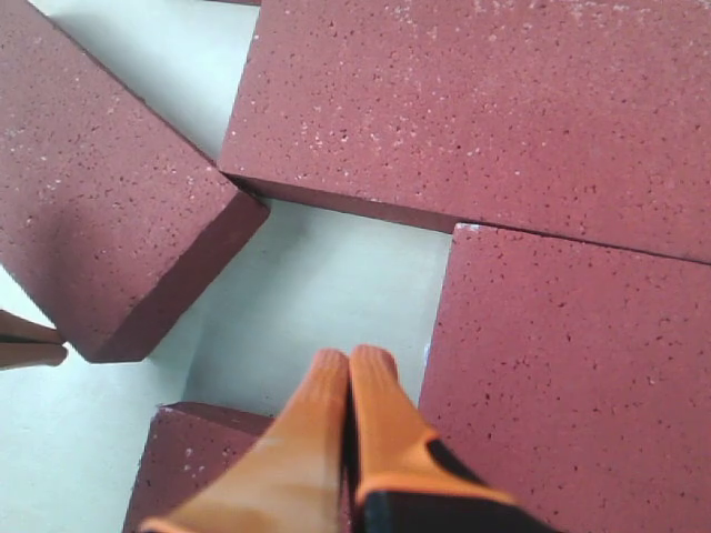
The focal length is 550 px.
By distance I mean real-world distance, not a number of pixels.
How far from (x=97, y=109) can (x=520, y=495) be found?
11.67 inches

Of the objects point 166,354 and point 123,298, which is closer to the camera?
point 123,298

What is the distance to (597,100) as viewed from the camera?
0.820 feet

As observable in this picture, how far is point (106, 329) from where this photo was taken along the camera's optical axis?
290 mm

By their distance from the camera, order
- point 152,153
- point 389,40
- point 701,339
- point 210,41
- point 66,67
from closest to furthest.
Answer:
point 701,339 → point 389,40 → point 152,153 → point 66,67 → point 210,41

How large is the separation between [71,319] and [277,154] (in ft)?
0.464

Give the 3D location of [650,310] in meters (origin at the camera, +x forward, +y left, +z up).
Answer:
(0.230, -0.123, -0.028)

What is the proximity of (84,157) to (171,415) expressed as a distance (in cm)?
15.4

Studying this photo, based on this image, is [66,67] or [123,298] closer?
[123,298]

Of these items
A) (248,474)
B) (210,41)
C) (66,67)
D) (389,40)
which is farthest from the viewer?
(210,41)

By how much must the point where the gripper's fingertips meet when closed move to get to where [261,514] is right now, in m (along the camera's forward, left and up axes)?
(-0.059, 0.010, 0.002)

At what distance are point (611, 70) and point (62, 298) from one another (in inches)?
11.79

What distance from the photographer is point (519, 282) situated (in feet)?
0.802

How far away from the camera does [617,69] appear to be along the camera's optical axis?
0.822ft

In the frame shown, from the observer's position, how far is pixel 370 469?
2.87 inches

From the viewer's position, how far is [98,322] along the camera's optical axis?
11.47 inches

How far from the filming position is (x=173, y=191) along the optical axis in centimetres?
29.8

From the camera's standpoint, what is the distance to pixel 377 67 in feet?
0.919

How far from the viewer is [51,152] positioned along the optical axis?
31.9 centimetres

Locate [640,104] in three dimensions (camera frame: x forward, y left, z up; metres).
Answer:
(0.245, -0.127, 0.061)

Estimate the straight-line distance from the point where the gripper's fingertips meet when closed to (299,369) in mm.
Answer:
198

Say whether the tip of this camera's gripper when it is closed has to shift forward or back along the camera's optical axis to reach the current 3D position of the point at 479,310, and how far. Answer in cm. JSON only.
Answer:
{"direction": "forward", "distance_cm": 12.6}

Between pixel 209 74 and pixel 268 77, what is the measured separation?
7.2 cm

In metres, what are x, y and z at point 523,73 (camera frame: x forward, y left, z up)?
(0.261, -0.080, 0.080)

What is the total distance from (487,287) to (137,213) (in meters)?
0.188

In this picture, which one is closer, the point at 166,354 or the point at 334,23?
the point at 334,23

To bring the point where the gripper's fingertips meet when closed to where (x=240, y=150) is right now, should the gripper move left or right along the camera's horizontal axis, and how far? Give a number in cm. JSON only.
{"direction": "left", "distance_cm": 6.0}
